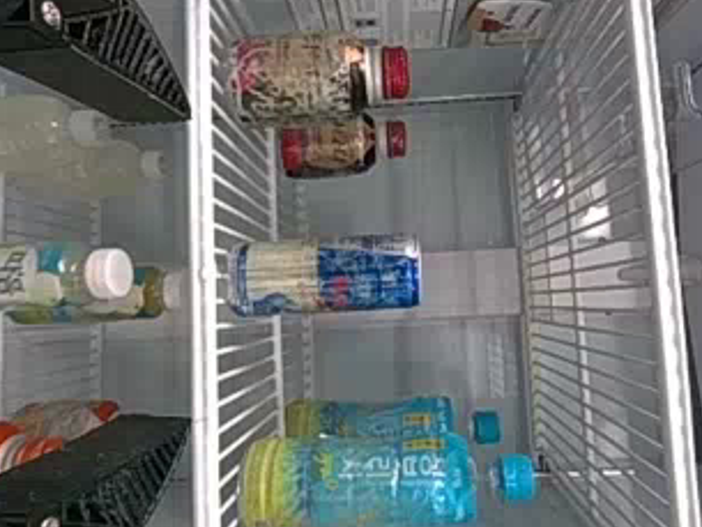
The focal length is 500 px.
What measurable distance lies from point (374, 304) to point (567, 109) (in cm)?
27.2

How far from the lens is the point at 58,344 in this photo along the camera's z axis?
623 millimetres

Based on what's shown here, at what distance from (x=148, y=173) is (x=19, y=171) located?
11.5 centimetres

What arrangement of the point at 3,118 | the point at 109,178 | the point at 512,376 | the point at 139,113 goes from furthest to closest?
1. the point at 512,376
2. the point at 109,178
3. the point at 3,118
4. the point at 139,113

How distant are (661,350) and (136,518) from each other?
0.280 metres

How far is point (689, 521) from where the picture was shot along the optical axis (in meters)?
0.273

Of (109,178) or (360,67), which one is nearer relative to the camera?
(360,67)

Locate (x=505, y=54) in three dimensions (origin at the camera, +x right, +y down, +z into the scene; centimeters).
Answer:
(16.1, -21.8, 51.3)

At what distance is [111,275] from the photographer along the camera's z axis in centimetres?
39.6

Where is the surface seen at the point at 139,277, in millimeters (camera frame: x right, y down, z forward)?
(-213, 14, 513)

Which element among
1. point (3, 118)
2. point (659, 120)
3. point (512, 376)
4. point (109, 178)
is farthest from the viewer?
point (512, 376)

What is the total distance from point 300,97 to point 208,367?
0.638 feet

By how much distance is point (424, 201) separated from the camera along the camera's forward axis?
65.6 cm

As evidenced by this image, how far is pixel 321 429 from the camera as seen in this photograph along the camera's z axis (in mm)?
464

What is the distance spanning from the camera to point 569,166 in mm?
453

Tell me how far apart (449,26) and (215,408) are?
38.7 centimetres

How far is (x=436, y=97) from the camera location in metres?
0.620

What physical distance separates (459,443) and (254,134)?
320mm

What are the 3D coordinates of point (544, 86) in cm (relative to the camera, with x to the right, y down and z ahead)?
(20.1, -18.4, 51.0)

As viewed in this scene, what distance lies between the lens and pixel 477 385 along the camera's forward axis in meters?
0.637

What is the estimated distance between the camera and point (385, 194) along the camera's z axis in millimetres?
662

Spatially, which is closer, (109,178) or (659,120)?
(659,120)
